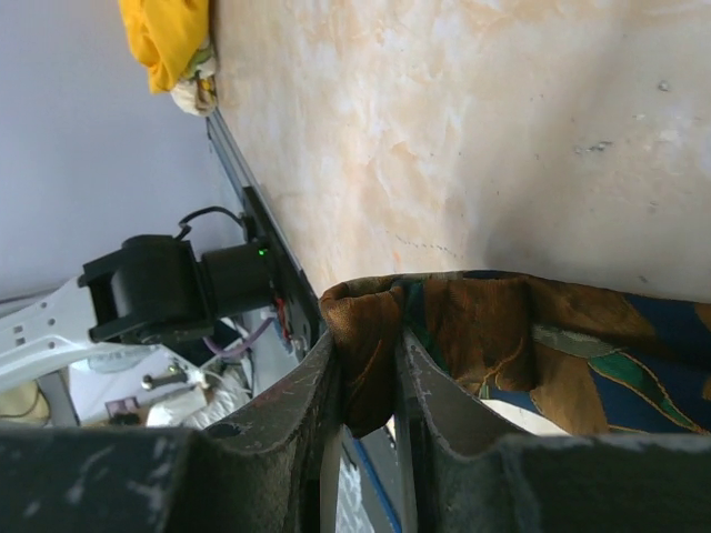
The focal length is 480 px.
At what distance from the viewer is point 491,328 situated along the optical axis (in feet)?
0.461

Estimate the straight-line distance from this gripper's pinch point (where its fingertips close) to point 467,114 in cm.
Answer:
7.9

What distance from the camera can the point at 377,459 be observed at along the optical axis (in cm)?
32.8

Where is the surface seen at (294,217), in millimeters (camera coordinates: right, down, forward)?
(-48, -39, 387)

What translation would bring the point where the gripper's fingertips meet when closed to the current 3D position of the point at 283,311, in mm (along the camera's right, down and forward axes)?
(-70, 20, 298)

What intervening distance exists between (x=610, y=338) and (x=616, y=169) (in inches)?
1.67

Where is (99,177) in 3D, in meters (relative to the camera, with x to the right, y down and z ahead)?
(-0.336, -0.118, 0.649)

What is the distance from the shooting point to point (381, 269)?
0.830 ft

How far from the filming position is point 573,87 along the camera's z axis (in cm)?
11.6

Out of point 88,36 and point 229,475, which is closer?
point 229,475

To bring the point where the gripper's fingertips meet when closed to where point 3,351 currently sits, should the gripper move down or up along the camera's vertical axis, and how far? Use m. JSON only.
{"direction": "down", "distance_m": 0.047}

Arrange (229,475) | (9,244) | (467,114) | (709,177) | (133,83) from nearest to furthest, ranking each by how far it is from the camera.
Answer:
(229,475) → (709,177) → (467,114) → (133,83) → (9,244)

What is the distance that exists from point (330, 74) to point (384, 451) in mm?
232

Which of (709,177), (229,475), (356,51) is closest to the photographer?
(229,475)

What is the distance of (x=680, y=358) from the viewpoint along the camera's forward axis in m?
0.102

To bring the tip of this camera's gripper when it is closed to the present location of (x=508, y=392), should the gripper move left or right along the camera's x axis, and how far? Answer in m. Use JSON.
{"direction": "right", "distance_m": 0.045}

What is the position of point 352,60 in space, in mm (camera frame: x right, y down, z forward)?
(-1, -96, 225)

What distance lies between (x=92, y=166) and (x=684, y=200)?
0.685m

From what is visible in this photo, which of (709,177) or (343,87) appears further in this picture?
(343,87)

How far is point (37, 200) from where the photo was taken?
634 millimetres

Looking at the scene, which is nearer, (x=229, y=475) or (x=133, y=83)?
(x=229, y=475)

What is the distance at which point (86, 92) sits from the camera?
576 millimetres

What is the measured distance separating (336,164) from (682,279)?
0.663ft

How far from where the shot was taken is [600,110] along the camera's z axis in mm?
110

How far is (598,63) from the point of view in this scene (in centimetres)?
10.8

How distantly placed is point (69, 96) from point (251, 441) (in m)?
0.634

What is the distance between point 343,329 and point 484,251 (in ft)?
0.212
